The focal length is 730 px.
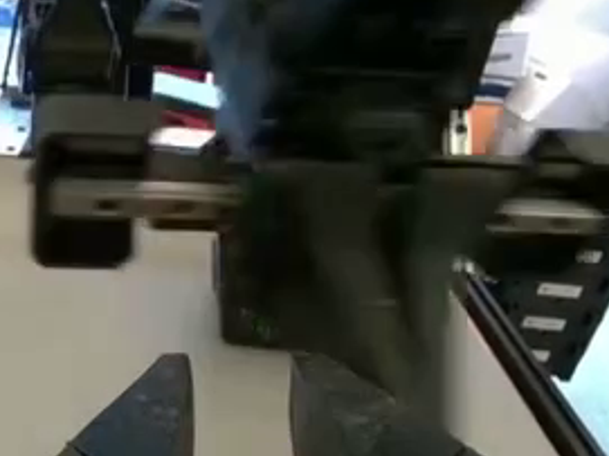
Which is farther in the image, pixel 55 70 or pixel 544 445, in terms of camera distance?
pixel 55 70

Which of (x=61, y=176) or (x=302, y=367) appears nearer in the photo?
(x=302, y=367)

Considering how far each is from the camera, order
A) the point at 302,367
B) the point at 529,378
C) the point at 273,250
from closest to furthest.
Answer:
the point at 302,367 → the point at 273,250 → the point at 529,378

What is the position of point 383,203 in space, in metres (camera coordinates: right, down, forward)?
(0.019, -0.006, 0.201)

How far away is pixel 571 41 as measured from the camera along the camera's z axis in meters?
3.178

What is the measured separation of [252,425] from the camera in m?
0.440

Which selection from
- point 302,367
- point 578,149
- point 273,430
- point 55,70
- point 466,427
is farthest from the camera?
point 55,70

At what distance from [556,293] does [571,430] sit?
327 mm

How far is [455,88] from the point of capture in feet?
0.733

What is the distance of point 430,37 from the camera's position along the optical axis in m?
0.205

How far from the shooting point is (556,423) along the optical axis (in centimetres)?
50.6

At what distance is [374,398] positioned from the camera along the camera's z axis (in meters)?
0.091

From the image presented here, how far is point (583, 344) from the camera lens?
0.847 m

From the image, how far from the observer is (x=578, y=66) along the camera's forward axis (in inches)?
123.75

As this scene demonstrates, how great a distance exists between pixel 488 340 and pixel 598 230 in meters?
0.348

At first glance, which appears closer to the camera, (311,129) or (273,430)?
(311,129)

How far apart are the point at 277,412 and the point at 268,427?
0.054 feet

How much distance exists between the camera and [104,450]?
0.228 feet

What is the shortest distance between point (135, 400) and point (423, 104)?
0.521 ft

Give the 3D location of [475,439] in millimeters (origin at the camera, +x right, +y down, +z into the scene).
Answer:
(102, 131, 475)

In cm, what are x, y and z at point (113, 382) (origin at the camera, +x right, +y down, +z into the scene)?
(-12.0, 9.8, 44.2)

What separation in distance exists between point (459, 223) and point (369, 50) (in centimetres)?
5.3

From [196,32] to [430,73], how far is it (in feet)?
2.738
